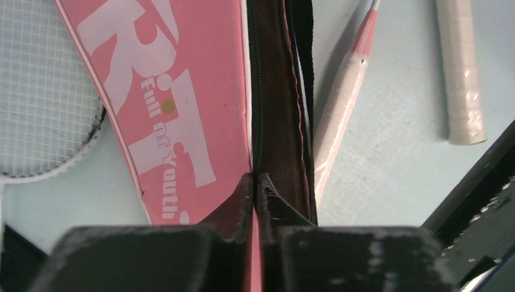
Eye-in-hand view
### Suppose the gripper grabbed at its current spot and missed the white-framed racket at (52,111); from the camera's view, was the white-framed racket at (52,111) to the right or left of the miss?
left

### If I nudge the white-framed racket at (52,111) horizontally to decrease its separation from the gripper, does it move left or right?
right

